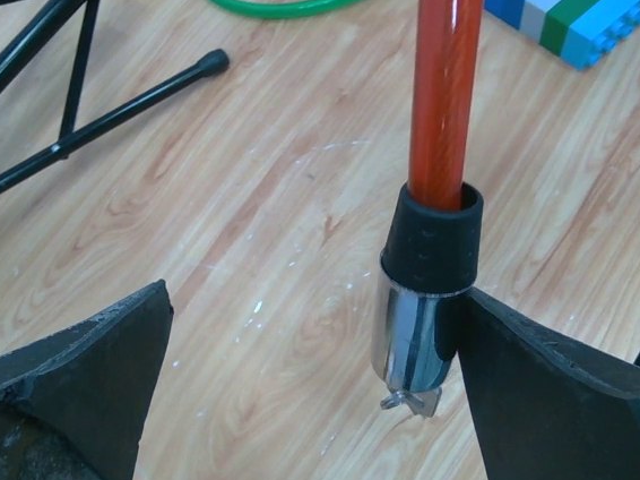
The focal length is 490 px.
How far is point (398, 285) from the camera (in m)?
0.12
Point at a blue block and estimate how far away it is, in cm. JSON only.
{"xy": [615, 15], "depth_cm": 32.7}
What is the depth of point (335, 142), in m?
0.38
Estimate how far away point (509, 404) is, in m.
0.11
